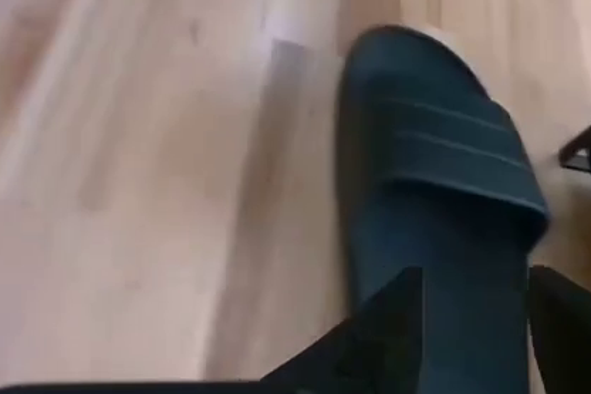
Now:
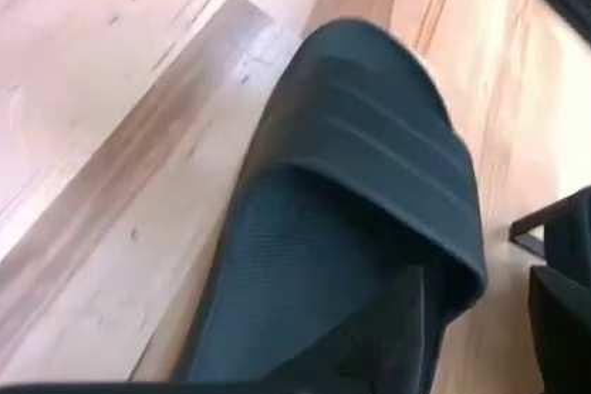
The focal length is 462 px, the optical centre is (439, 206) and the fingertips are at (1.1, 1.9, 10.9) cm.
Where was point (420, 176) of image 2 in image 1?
[477, 153]
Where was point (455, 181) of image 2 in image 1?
[505, 144]
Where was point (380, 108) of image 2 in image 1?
[430, 107]
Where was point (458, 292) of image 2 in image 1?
[530, 230]
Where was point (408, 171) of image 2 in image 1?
[468, 153]
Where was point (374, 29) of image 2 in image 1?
[397, 28]
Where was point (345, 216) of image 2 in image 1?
[429, 199]
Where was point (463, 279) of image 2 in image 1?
[531, 219]
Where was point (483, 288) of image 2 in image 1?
[548, 220]
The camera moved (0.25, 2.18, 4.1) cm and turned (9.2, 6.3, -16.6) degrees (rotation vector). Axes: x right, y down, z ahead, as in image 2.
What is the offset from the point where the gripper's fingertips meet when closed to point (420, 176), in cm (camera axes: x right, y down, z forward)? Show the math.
Match in image 1: (477, 153)
Lens distortion: small
Without the rotation = (477, 153) rotated by (-9.2, -6.3, 16.6) degrees = (429, 232)
Disparity in y = 232 - 176 = 56 px
Pixels from centre = 232 - 206 = 26 px
Depth = (focal length * move down - pixels from centre * move ahead) / disparity = (462 * 2.18 - 26 * 4.1) / 56 = (1007.16 - 106.6) / 56 = 900.56 / 56 = 16.1 cm
Right of the camera = (x - centre x) * depth / focal length = (420 - 439) * 16.1 / 462 = -0.7 cm
Down from the camera = (y - centre y) * depth / focal length = (176 - 206) * 16.1 / 462 = -1.0 cm
From the fingertips = (right, down, depth) - fingertips = (-0.7, -1.0, 16.1) - (1.1, 1.9, 10.9) = (-1.8, -2.9, 5.2) cm
If I closed now, would that point be between the fingertips? no
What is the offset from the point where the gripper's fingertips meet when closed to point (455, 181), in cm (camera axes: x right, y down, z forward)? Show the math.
Match in image 1: (505, 144)
Lens distortion: small
Without the rotation = (505, 144) rotated by (-9.2, -6.3, 16.6) degrees = (458, 232)
Disparity in y = 232 - 181 = 51 px
Pixels from centre = 232 - 206 = 26 px
Depth = (focal length * move down - pixels from centre * move ahead) / disparity = (462 * 2.18 - 26 * 4.1) / 51 = (1007.16 - 106.6) / 51 = 900.56 / 51 = 17.7 cm
Right of the camera = (x - centre x) * depth / focal length = (455 - 439) * 17.7 / 462 = 0.6 cm
Down from the camera = (y - centre y) * depth / focal length = (181 - 206) * 17.7 / 462 = -1.0 cm
From the fingertips = (right, down, depth) - fingertips = (0.6, -1.0, 17.7) - (1.1, 1.9, 10.9) = (-0.5, -2.9, 6.8) cm
If I closed now, would that point be between the fingertips? no
